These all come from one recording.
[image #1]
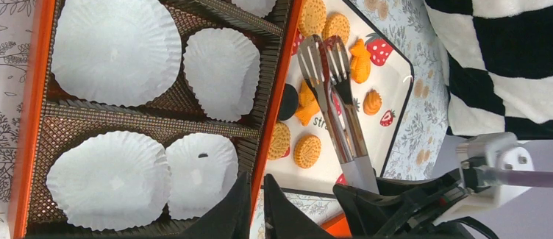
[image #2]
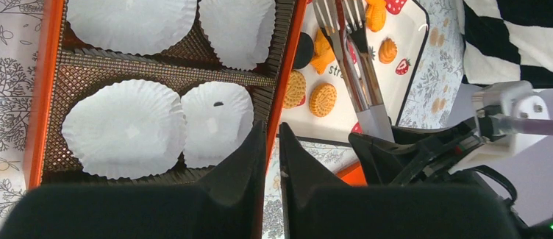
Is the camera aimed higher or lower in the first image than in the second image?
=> higher
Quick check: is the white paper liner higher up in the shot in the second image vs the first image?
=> yes
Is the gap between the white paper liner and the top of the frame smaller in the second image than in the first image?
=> yes
